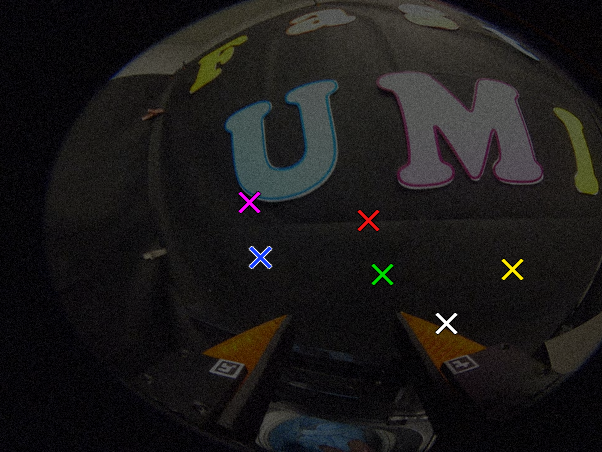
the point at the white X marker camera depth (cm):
35.4
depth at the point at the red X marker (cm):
39.5
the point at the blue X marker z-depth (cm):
55.1
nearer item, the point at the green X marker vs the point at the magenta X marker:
point at the green X marker
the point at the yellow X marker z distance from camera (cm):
25.6
